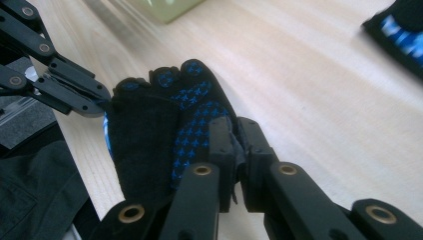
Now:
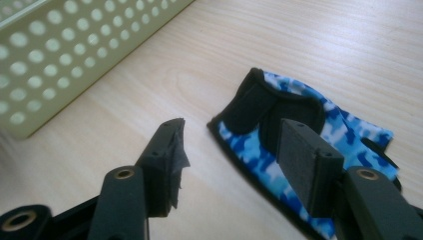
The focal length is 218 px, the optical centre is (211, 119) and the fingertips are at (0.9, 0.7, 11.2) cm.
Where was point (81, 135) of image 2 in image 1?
[219, 25]
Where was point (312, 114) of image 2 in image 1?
out of view
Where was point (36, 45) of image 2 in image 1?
out of view
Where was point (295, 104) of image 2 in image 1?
out of view
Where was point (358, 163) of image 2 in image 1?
out of view
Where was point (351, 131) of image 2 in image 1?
out of view
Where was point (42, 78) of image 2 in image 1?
out of view
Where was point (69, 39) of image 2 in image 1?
out of view
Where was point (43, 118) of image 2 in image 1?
[183, 7]
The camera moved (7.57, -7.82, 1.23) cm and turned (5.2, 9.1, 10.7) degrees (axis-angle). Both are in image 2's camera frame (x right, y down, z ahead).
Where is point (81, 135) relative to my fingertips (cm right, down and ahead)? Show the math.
In image 1: (219, 25)
Lens distortion: small
With the camera's turn undone = (219, 25) rotated by (-5.2, -9.1, -10.7) degrees = (169, 50)
Disparity in x = 169 - 81 = 88 px
Pixels from centre = 169 - 211 = -42 px
Depth = (focal length × move right - pixels from centre × move ahead) / disparity = (218 × 7.57 - (-42) × 1.23) / 88 = (1650.26 - (-51.66)) / 88 = 1701.92 / 88 = 19.3 cm
Right of the camera = (x - centre x) × depth / focal length = (81 - 211) × 19.3 / 218 = -11.5 cm
Down from the camera = (y - centre y) × depth / focal length = (135 - 119) × 19.3 / 218 = 1.4 cm
Offset = (right, down, depth) - fingertips = (-11.5, 1.4, 19.3) - (0.9, 0.7, 11.2) = (-12.4, 0.7, 8.1) cm
Between the fingers? no
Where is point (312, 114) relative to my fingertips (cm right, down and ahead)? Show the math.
In image 1: out of view, so can't triangulate
Estimated depth ≈ 15.9 cm
Right of the camera = (x - centre x) × depth / focal length = (312 - 211) × 15.9 / 218 = 7.4 cm
Down from the camera = (y - centre y) × depth / focal length = (114 - 119) × 15.9 / 218 = -0.4 cm
Offset = (right, down, depth) - fingertips = (7.4, -0.4, 15.9) - (0.9, 0.7, 11.2) = (6.5, -1.1, 4.7) cm
Between the fingers? no
